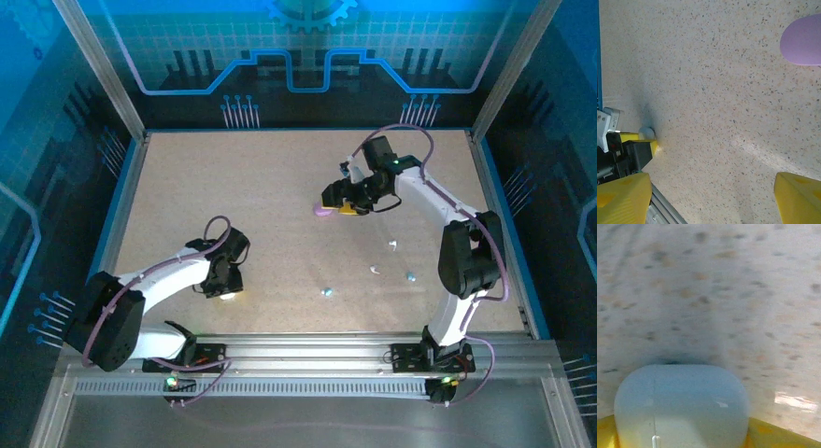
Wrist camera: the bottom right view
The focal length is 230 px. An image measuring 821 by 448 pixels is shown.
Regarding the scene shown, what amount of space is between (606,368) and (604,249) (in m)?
0.043

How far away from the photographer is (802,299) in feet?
0.266

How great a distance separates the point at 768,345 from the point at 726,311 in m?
0.020

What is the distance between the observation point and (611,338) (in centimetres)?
8.0

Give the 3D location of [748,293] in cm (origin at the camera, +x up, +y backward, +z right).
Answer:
(1.4, -7.9, 1.3)

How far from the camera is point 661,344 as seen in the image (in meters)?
0.082

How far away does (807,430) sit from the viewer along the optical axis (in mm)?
97

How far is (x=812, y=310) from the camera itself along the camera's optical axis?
83mm

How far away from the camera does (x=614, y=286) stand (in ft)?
0.246

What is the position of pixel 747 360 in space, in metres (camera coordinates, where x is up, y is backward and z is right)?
(-0.009, -0.086, 0.014)

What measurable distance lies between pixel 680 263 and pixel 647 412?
0.155ft

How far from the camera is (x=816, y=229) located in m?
0.075

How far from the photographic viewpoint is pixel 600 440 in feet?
0.202

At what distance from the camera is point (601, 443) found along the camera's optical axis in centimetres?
6.0

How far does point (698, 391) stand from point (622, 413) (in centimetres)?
2.3

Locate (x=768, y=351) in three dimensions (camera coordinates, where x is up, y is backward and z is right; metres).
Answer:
(-0.006, -0.086, 0.021)
